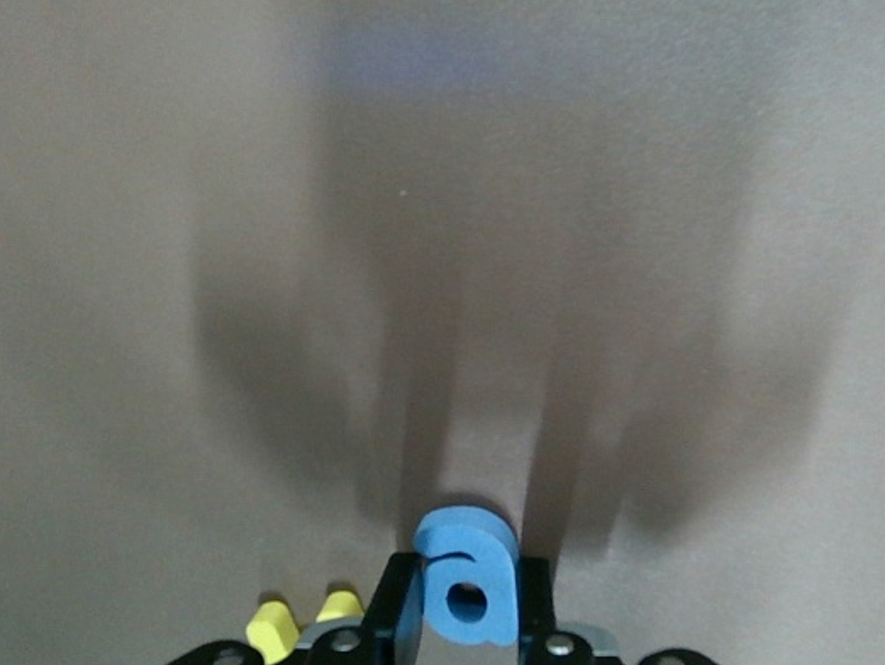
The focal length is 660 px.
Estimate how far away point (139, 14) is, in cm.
13.2
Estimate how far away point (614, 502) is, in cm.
15.0
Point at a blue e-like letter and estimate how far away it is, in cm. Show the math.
Pixel: (467, 577)
Edge pixels: (465, 506), (465, 645)
Span in pixels = 645 − 506 = 139 px
Physical span ≈ 3.2 cm
Distance from the camera = focal length × physical span / span in pixels = 660 × 3.2 / 139 = 15.2 cm
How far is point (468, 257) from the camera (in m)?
0.138
